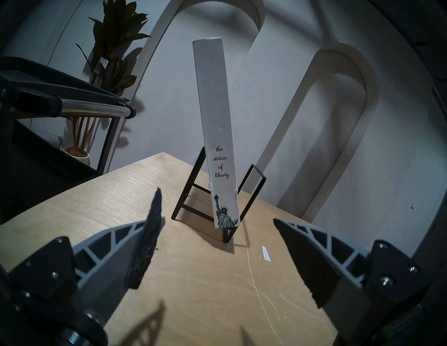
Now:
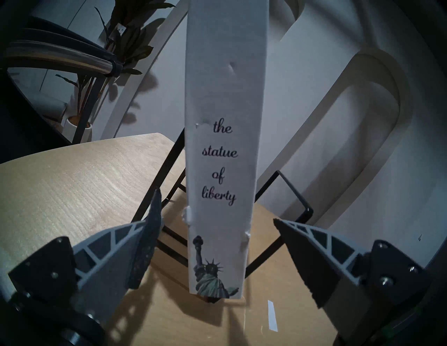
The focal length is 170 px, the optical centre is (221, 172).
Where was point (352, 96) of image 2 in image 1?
[319, 90]
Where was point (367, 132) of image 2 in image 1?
[338, 120]
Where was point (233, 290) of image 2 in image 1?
[235, 220]
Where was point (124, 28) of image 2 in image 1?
[106, 61]
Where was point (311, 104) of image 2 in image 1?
[283, 105]
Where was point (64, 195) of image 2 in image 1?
[131, 197]
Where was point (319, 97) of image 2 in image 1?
[289, 98]
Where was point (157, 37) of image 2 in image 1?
[138, 66]
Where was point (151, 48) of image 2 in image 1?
[135, 77]
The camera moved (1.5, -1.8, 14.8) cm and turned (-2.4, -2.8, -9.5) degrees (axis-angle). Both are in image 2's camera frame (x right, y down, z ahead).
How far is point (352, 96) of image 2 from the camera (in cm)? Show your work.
In image 1: (319, 90)
Lens distortion: too large to triangulate
Depth by eye ~ 127.7 cm
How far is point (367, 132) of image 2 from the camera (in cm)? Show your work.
In image 1: (338, 120)
Lens distortion: too large to triangulate
Depth by eye ~ 134.1 cm
